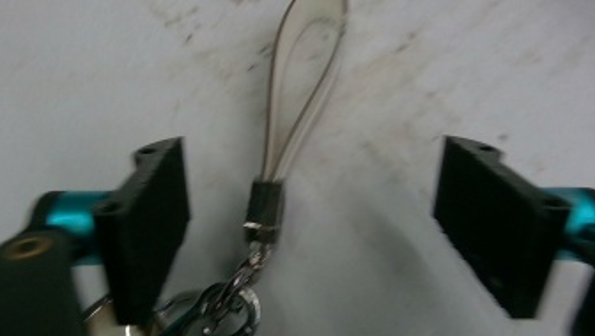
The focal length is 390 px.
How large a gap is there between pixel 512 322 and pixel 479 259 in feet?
0.096

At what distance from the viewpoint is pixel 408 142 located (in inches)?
4.68

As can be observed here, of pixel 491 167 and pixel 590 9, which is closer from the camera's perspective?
pixel 491 167

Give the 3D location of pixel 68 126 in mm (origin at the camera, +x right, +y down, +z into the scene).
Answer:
(-74, -13, 121)

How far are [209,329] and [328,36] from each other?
0.102 metres

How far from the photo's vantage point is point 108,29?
0.139 m

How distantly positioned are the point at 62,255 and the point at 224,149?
0.207 feet

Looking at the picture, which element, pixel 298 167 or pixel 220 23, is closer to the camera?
pixel 298 167

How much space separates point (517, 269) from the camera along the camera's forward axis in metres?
0.071

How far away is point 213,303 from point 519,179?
0.074m

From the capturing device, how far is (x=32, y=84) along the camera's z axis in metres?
0.129

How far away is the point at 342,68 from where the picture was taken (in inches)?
5.15

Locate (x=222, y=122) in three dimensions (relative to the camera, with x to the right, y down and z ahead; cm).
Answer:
(-2.4, -1.4, 12.2)

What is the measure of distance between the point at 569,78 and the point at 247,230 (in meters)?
0.115

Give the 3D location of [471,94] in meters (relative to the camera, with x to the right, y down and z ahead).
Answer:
(0.056, -0.023, 0.126)

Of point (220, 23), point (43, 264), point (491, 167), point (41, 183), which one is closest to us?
point (43, 264)

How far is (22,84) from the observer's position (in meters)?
0.129

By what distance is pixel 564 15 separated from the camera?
0.461ft

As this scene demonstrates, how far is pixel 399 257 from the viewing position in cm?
10.4

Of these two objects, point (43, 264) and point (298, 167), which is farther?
point (298, 167)

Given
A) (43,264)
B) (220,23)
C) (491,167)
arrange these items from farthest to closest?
(220,23) > (491,167) > (43,264)

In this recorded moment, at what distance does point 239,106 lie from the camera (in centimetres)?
12.4

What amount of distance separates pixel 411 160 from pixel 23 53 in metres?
0.139
